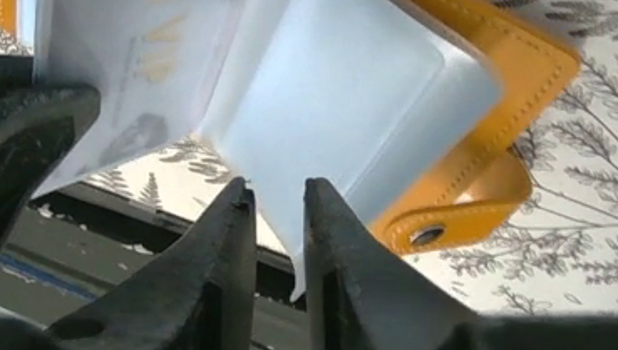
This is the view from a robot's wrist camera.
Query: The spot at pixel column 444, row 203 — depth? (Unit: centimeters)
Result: Maybe 19.7 cm.
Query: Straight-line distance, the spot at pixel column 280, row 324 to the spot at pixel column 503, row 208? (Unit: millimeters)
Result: Roughly 152 mm.
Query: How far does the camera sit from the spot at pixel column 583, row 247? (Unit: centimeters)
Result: Roughly 22.2 cm.
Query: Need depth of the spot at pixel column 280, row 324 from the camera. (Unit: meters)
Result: Roughly 0.324 m.
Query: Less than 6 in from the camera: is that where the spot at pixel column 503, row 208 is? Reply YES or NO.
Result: NO
